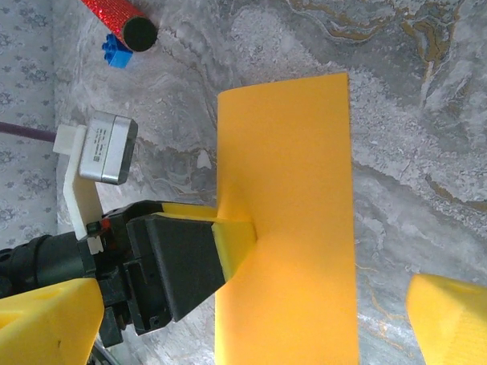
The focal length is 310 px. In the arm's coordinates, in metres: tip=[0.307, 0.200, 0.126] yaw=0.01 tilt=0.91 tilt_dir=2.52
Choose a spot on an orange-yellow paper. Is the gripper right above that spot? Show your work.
Orange-yellow paper: pixel (286, 309)
Going straight down, the gripper lands at: (399, 241)
Offset right in the image ≈ -0.075 m
Offset up in the image ≈ -0.053 m
Image right, in the arm's axes = (cos(yaw), sin(yaw)) = (cos(0.01), sin(0.01)) = (1.000, 0.010)
Image up, in the arm's axes = (-sin(yaw), cos(yaw)) = (-0.010, 1.000)
Move = offset right × image right + offset up × image up = -0.075 × (1.000, 0.010) + (-0.053) × (-0.010, 1.000) = (-0.074, -0.054) m
New position = tip + move = (0.307, 0.200) + (-0.074, -0.054) = (0.233, 0.146) m
Length of the move = √((-0.074)² + (-0.054)²) = 0.092 m
Lined up (within 0.02 m)? 0.092 ≥ 0.02, so no
